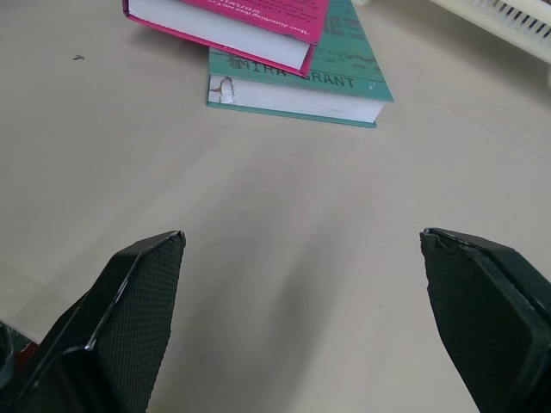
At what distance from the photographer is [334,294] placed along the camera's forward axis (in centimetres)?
21.4

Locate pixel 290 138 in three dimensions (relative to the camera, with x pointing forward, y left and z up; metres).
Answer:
(0.293, -0.017, 0.059)

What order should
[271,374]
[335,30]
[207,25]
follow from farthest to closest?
1. [335,30]
2. [207,25]
3. [271,374]

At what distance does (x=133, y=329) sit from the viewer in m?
0.067

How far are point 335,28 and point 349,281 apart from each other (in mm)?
291

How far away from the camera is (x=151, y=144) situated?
25.3cm

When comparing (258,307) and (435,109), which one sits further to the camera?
(435,109)

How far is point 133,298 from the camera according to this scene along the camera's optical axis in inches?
2.68

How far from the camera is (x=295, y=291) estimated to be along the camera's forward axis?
210mm

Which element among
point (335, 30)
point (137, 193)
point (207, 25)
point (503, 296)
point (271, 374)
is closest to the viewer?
point (503, 296)

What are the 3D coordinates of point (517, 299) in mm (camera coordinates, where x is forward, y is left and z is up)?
(62, -46, -17)

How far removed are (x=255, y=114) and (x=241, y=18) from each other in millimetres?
77

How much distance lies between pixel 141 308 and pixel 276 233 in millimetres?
165

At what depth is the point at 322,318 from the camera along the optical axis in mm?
203

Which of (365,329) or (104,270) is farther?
(365,329)

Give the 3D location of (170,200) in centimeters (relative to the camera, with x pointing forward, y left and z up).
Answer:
(22.9, 6.9, 0.4)

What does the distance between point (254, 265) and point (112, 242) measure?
3.45 inches

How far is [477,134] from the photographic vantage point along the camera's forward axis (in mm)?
372

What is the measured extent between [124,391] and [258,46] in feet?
0.935

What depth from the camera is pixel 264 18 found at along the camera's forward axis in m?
0.276

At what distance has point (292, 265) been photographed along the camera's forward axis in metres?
0.221

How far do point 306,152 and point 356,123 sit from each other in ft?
0.247

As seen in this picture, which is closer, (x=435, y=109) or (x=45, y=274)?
(x=45, y=274)
